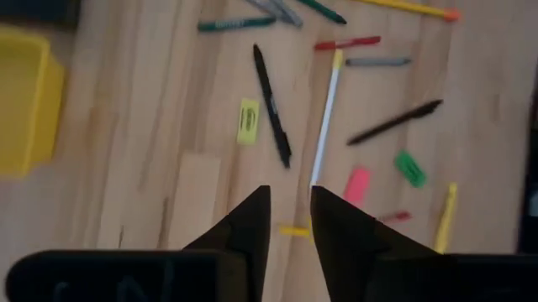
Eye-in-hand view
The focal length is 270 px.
If a spotlight crossed the photo starting at the left edge, would it light the green eraser at (408, 167) after or before lighting the centre? Answer in JSON. Answer: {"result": "after"}
If the yellow-orange pencil at (449, 13) were shoved to the right across the picture, would it head toward the middle or the edge? Answer in JSON. Answer: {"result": "the edge"}
Counting objects from the left edge of the photo, would the yellow-orange pencil at (449, 13) be counted before the yellow eraser at (249, 114)? Answer in JSON. Answer: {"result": "no"}
With left and right reversed by mistake, which of the yellow eraser at (249, 114) or the white pencil at (339, 54) would be picked as 'the one on the left'? Answer in JSON. Answer: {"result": "the white pencil"}
If you scatter-plot the objects' pixel coordinates on matplotlib's default y-up axes without inverting them, which of the yellow-orange pencil at (449, 13) or the yellow eraser at (249, 114) is plotted lower? Answer in JSON. Answer: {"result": "the yellow-orange pencil"}
